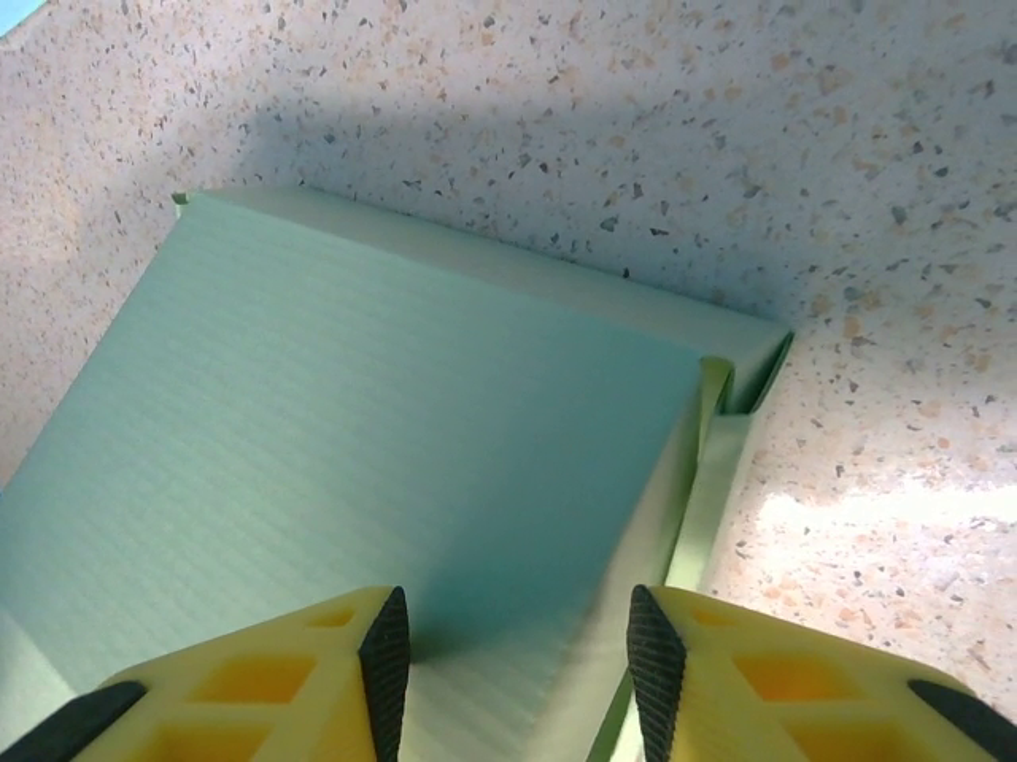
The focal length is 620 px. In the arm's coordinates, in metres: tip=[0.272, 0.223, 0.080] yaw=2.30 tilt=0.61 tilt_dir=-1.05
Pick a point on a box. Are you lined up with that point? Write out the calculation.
Box: at (399, 429)
Spot straight below the gripper: (540, 598)
Error right in the picture ~ -0.037 m
Error up in the picture ~ 0.017 m
Picture right, in the arm's axes = (cos(yaw), sin(yaw)) = (cos(2.30), sin(2.30)) = (-0.666, 0.746)
Picture up, in the arm's axes = (-sin(yaw), cos(yaw)) = (-0.746, -0.666)
Move = error right * picture right + error up * picture up = -0.037 * (-0.666, 0.746) + 0.017 * (-0.746, -0.666) = (0.012, -0.039) m
Goal = tip + move = (0.272, 0.223) + (0.012, -0.039) = (0.284, 0.184) m
Length of the move = sqrt(0.012**2 + (-0.039)**2) = 0.041 m
Lined up (within 0.02 m)? 0.041 >= 0.02, so no
